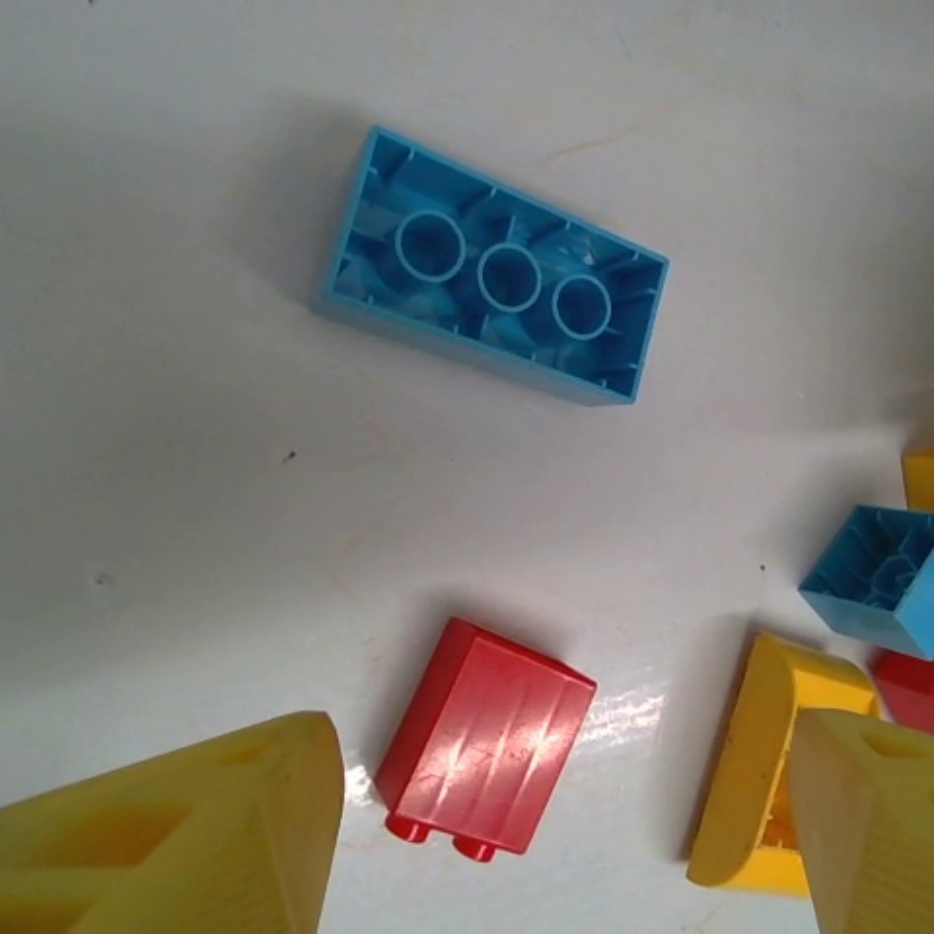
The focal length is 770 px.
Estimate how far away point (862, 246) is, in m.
0.213
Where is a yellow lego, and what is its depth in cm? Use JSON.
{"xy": [748, 841], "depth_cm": 17.6}
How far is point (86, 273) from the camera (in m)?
0.133
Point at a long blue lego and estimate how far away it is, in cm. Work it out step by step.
Location: (454, 263)
Edge pixels: (346, 219), (652, 322)
Apparent size = √((652 − 346)² + (322 − 219)²) = 323 px
Real size ≈ 6.2 cm
Distance = focal length × real size / apparent size = 770 × 6.2 / 323 = 14.8 cm
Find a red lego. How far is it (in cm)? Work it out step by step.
Location: (483, 740)
Edge pixels: (442, 832), (523, 649)
Apparent size = √((523 − 442)² + (832 − 649)²) = 200 px
Real size ≈ 3.9 cm
Distance = focal length × real size / apparent size = 770 × 3.9 / 200 = 15.0 cm
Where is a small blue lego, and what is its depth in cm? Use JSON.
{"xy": [915, 559], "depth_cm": 19.9}
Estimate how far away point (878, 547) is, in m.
0.211
